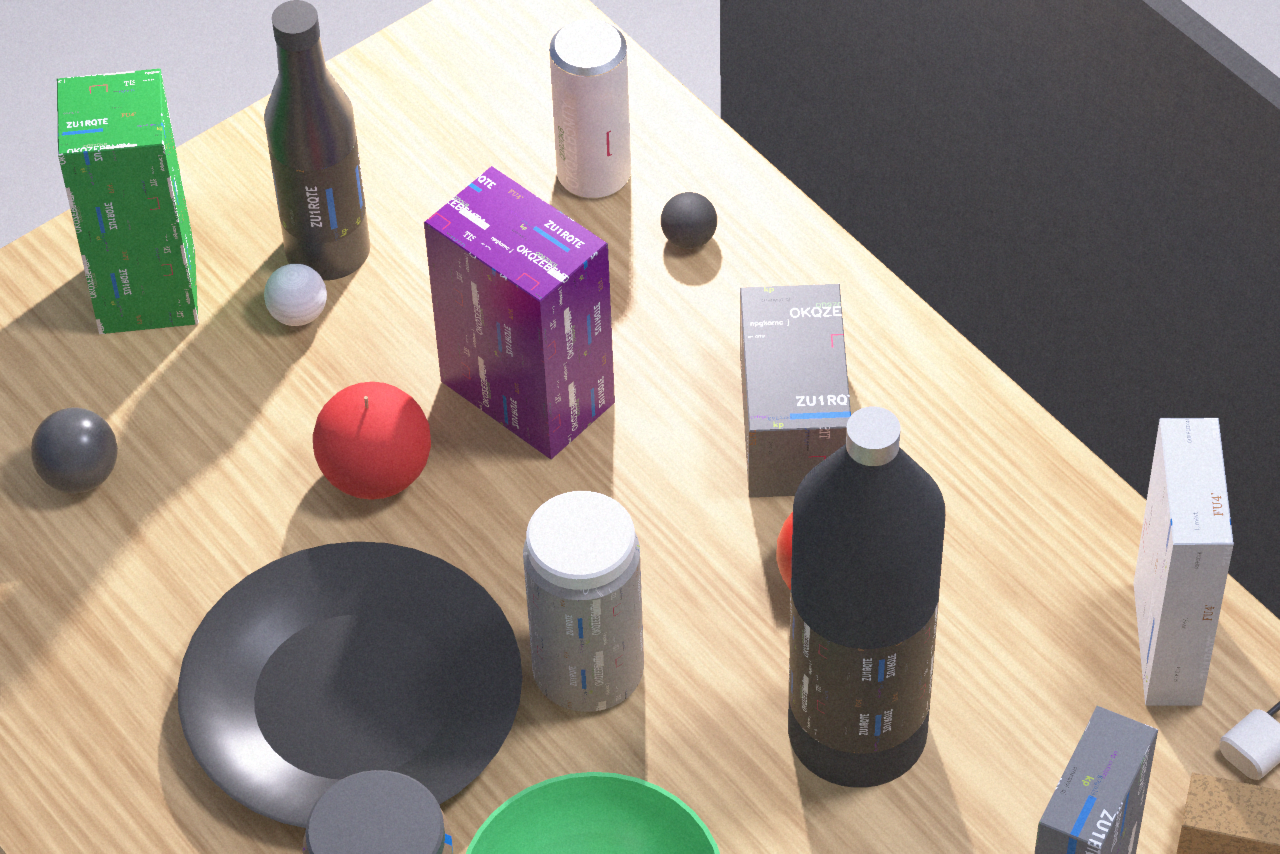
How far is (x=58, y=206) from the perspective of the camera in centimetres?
336.1

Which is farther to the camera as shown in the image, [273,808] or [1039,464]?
[1039,464]

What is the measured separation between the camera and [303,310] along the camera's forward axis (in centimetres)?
236.3

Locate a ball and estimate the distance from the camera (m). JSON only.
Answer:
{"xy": [295, 294], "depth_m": 2.358}

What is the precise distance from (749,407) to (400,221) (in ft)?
1.113

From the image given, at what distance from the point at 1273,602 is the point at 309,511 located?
776 mm

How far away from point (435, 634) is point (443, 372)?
208mm

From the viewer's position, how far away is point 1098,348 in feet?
8.652

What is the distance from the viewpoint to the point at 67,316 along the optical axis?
7.874 ft

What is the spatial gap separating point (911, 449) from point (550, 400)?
24.6cm

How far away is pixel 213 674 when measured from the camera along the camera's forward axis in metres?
2.201

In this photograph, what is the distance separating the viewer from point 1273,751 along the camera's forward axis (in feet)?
7.026

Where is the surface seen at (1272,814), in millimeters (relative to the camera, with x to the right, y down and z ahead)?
(382, 234, 2094)

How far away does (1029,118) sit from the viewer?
2.542 meters

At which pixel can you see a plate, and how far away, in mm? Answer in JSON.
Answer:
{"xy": [348, 677], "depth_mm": 2209}

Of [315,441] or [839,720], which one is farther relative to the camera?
[315,441]

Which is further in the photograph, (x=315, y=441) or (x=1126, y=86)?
(x=1126, y=86)

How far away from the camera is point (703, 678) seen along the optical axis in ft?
7.242

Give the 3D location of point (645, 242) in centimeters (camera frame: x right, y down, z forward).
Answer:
(0.4, -12.9, 242.9)
